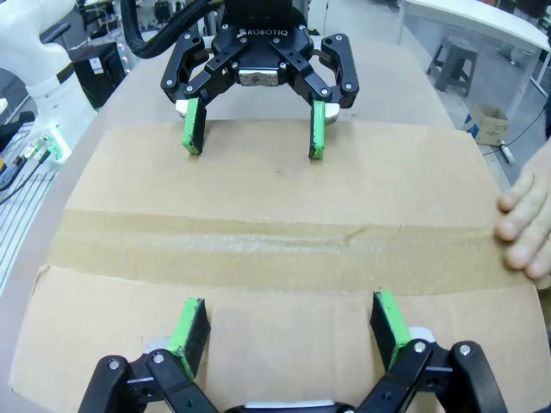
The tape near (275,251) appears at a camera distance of 18 centimeters.
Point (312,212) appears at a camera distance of 20 centimeters.
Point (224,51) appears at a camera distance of 22 centimeters.
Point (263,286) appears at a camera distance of 17 centimeters.
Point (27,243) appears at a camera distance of 31 centimeters.
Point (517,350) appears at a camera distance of 13 centimeters.
